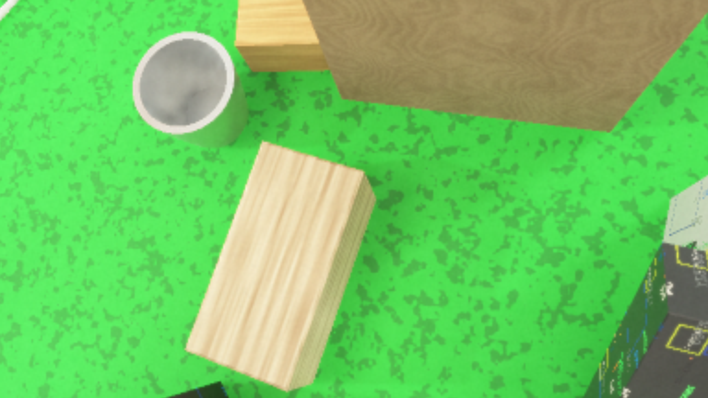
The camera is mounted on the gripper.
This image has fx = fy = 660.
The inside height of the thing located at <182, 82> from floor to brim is 4.8 centimeters.
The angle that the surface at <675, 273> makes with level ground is 38°.
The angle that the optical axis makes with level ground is 76°.
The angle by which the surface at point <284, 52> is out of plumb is 1°.
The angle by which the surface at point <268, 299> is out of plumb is 90°.
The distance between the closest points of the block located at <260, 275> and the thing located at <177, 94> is 3.1 centimeters.
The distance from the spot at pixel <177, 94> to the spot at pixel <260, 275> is 13.2 centimeters.
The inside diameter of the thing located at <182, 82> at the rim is 4.7 centimeters.
